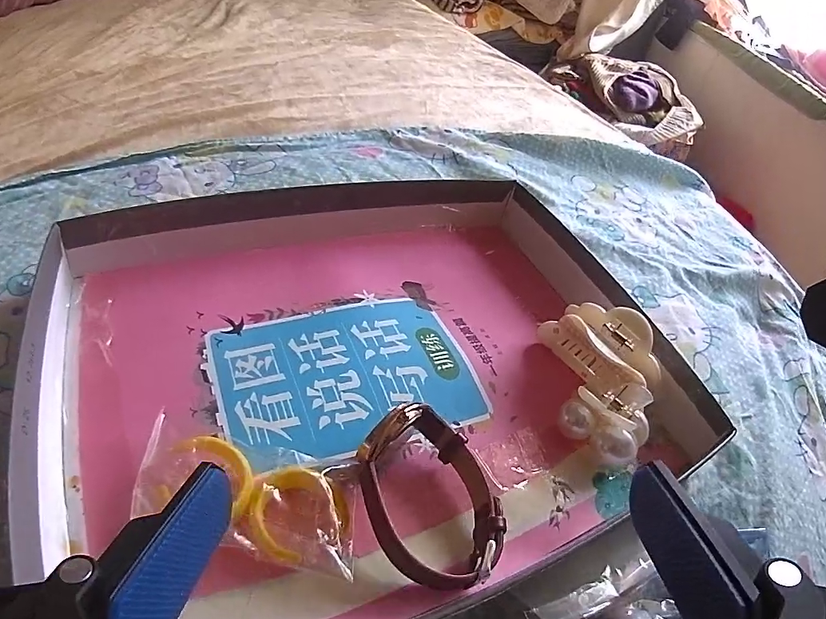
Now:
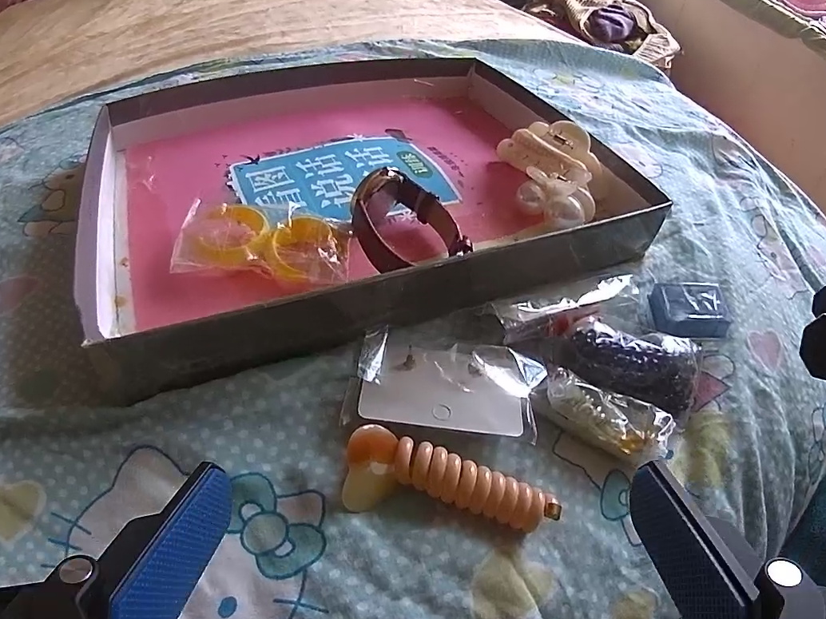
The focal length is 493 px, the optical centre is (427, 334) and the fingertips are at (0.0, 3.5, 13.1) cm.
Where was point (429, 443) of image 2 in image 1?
out of view
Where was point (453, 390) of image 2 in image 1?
out of view
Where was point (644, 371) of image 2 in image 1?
out of view
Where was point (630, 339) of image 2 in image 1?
out of view
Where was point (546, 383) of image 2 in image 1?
out of view
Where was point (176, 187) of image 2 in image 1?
[138, 363]
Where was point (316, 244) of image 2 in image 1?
[313, 521]
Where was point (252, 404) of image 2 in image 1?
out of view
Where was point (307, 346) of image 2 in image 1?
out of view
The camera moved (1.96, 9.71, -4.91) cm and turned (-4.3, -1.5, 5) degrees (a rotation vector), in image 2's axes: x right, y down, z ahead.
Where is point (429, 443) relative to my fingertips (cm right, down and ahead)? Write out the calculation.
In image 1: out of view, so can't triangulate
Estimated depth: about 17.6 cm
Right of the camera = (x - centre x) * depth / focal length = (429 - 427) * 17.6 / 493 = 0.1 cm
Down from the camera = (y - centre y) * depth / focal length = (443 - 334) * 17.6 / 493 = 3.9 cm
Offset = (right, down, depth) - fingertips = (0.1, 3.9, 17.6) - (0.0, 3.5, 13.1) = (0.1, 0.4, 4.5) cm
Between the fingers? no
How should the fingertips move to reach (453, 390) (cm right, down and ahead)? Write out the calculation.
In image 1: out of view, so can't triangulate
Estimated depth: about 19.4 cm
Right of the camera = (x - centre x) * depth / focal length = (453 - 427) * 19.4 / 493 = 1.0 cm
Down from the camera = (y - centre y) * depth / focal length = (390 - 334) * 19.4 / 493 = 2.2 cm
Offset = (right, down, depth) - fingertips = (1.0, 2.2, 19.4) - (0.0, 3.5, 13.1) = (1.0, -1.3, 6.3) cm
Between the fingers? no
